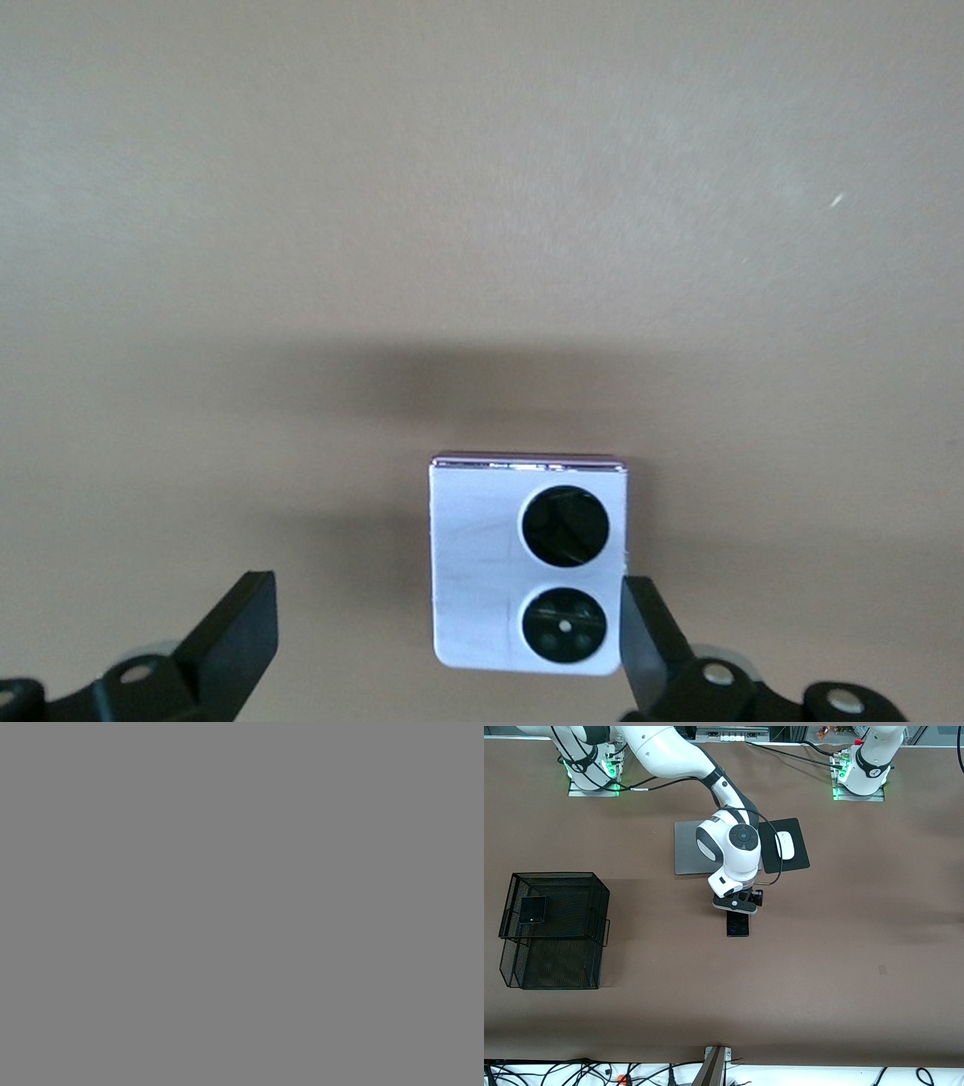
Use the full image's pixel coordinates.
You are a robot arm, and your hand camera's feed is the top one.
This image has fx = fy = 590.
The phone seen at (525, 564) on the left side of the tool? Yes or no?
No.

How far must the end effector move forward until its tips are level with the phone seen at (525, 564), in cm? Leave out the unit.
5.1

